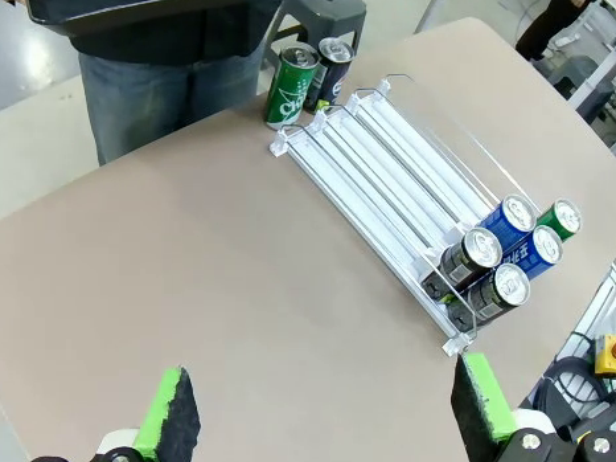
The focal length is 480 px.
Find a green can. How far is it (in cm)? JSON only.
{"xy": [298, 60], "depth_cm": 59.6}
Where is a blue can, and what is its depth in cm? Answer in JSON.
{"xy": [539, 252], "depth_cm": 52.3}
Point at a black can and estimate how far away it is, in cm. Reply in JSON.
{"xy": [336, 53], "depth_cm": 64.1}
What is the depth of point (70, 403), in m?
0.463
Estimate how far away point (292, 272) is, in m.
0.595
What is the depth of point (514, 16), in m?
2.791
